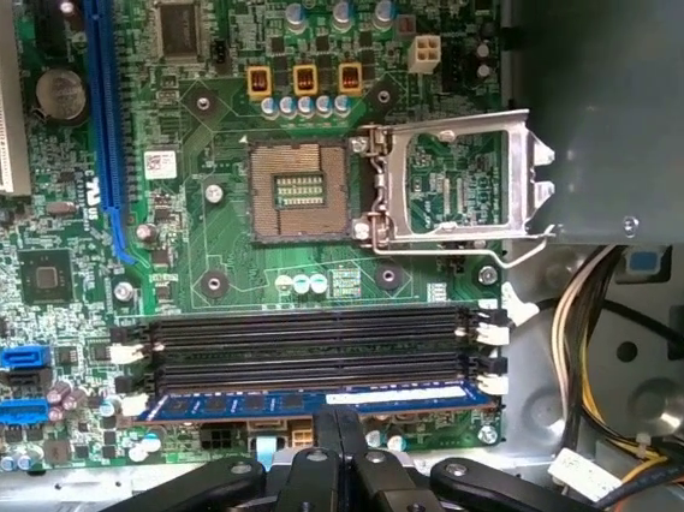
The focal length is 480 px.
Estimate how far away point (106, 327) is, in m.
0.205
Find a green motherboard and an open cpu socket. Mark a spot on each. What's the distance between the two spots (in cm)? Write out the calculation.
Green motherboard: pixel (61, 240), depth ≈ 20.0 cm
Open cpu socket: pixel (301, 191), depth ≈ 19.9 cm
Difference across the image ≈ 10.3 cm
Depth difference = 20.0 − 19.9 = 0.1 cm
Distance = √(difference across the image² + depth difference²) = √(10.3² + 0.1²) = 10.3 cm
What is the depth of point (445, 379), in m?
0.205
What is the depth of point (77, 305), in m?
0.203
